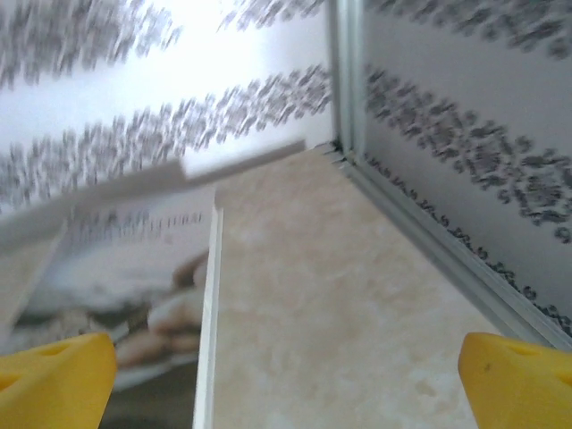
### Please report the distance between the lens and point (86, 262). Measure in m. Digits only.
0.345

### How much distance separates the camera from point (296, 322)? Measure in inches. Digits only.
12.3

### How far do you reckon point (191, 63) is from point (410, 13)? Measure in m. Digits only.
0.257

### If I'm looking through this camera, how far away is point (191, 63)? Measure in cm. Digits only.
43.1

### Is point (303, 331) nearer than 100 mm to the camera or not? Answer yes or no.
No

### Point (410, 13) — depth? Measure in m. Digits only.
0.368

